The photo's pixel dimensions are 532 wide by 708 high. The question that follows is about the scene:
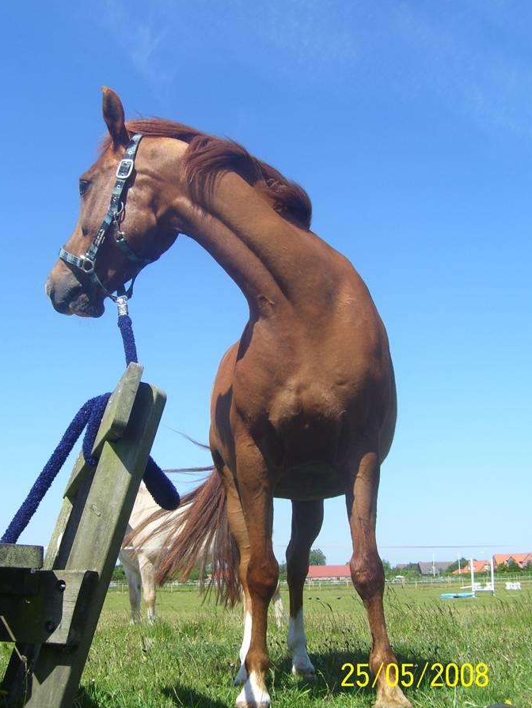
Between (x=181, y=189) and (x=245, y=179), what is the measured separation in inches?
13.8

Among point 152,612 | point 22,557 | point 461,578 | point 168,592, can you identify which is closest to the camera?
point 22,557

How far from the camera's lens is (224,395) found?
4.49 metres

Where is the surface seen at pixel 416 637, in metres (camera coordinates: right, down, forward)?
(1.12, 2.12, 5.65)

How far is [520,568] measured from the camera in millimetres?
51773

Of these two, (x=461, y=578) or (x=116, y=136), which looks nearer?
(x=116, y=136)

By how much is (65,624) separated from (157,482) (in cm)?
70

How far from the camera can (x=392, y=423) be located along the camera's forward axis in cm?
450

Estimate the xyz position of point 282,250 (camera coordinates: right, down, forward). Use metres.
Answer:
(0.08, -0.54, 3.89)

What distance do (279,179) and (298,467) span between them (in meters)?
1.60

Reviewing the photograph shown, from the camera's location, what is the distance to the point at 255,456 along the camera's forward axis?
380cm

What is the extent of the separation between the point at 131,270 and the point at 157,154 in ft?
2.19

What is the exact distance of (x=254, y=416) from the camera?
3749 millimetres

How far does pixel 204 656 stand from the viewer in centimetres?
497

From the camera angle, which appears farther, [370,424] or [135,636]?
[135,636]

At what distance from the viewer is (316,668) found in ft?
15.1

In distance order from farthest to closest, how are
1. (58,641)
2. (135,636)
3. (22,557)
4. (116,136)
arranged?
(135,636), (116,136), (22,557), (58,641)

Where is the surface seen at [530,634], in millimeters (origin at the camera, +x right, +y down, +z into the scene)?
(1845, 1963, 5306)

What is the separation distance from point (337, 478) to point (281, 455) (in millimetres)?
490

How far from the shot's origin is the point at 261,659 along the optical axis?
11.9ft

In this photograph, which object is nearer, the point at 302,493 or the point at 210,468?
the point at 302,493

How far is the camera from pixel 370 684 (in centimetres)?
377

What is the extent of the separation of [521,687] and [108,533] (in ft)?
7.27
